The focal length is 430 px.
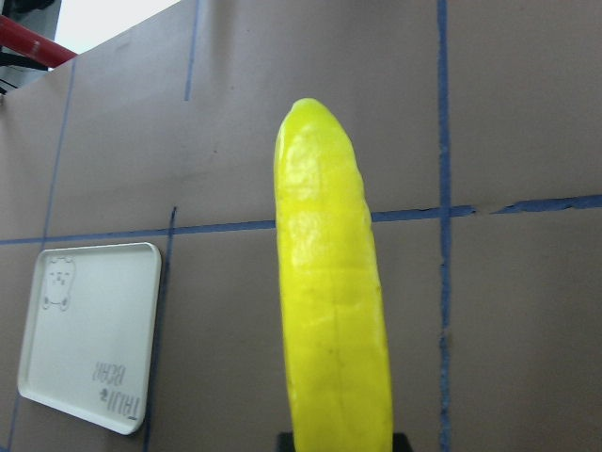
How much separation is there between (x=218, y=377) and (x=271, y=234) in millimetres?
191

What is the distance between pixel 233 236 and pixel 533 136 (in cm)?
36.4

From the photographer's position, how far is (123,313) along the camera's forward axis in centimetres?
69.1

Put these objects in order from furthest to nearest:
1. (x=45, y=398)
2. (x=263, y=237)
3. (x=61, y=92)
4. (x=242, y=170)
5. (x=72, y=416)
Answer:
1. (x=61, y=92)
2. (x=45, y=398)
3. (x=72, y=416)
4. (x=242, y=170)
5. (x=263, y=237)

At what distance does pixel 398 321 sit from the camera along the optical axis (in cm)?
41.6

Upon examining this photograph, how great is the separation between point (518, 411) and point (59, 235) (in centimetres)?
86.0

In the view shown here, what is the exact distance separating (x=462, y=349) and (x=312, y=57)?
0.384 m

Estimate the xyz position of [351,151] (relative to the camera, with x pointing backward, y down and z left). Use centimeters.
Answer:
(-14.2, -2.4, -1.6)

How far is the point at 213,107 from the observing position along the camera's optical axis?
654mm

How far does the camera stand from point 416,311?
16.04 inches

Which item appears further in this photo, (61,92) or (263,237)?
(61,92)

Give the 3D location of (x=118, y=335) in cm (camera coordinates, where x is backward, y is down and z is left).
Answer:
(-68.7, 17.6, 29.1)

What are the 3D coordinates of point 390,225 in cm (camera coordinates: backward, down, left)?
(-44.0, 0.1, -9.0)

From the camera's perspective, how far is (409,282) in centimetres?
41.7

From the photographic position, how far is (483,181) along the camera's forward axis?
15.48 inches

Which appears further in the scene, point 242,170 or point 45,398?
point 45,398

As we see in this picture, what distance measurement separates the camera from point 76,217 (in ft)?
2.787

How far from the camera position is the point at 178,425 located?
569mm

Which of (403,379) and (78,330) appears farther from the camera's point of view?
(78,330)

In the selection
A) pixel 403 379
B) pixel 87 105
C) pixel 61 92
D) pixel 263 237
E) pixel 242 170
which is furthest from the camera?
pixel 61 92

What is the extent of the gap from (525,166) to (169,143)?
53.1 cm

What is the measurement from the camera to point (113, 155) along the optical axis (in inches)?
31.83

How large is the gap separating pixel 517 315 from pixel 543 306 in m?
0.021
